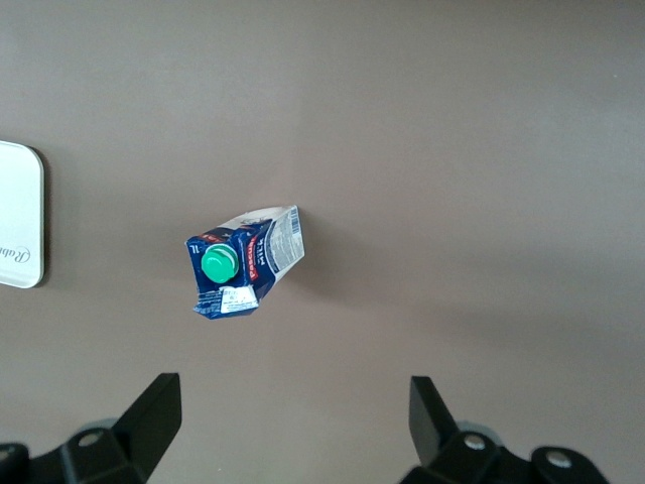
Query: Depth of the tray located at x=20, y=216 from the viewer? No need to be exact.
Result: It's 0.58 meters away.
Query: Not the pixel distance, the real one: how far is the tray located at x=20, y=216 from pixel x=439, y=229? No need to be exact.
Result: Around 0.61 meters, point to point.
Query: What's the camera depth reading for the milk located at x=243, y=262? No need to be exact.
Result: It's about 0.34 meters away.
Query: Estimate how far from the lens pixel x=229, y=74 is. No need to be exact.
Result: I'd say 0.50 meters.
